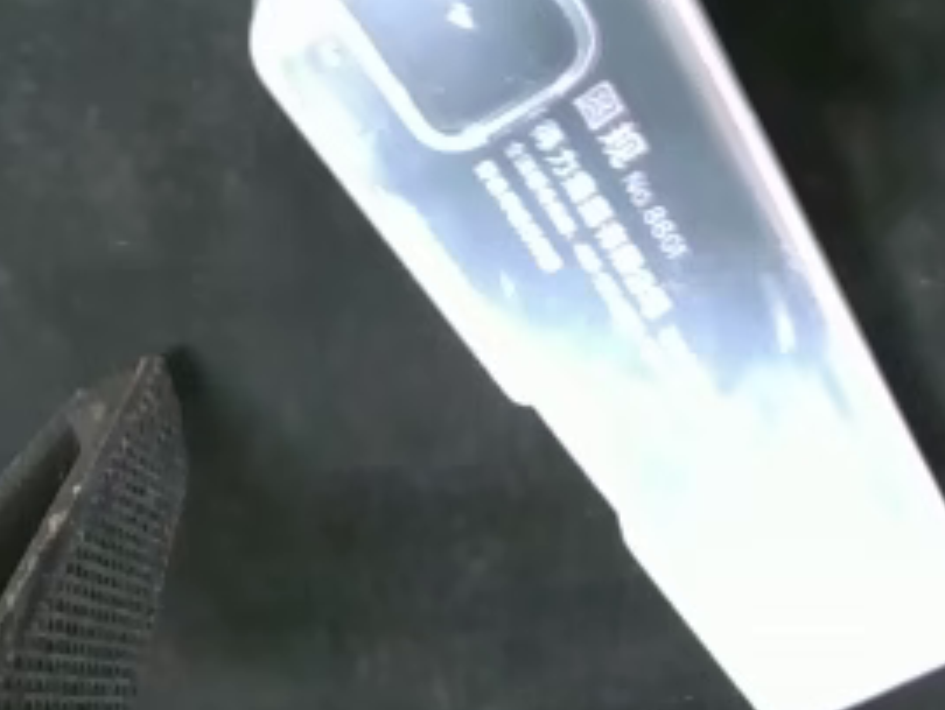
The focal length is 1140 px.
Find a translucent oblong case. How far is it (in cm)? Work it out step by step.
Pixel: (617, 285)
Edges: (435, 302), (765, 139)
Size in pixels = √((765 - 435)² + (302 - 139)²) = 368 px
Physical size ≈ 3.5 cm
Distance = focal length × physical size / size in pixels = 1140 × 3.5 / 368 = 10.8 cm
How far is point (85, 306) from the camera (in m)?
0.120
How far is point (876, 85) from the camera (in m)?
0.116
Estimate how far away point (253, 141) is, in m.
0.112
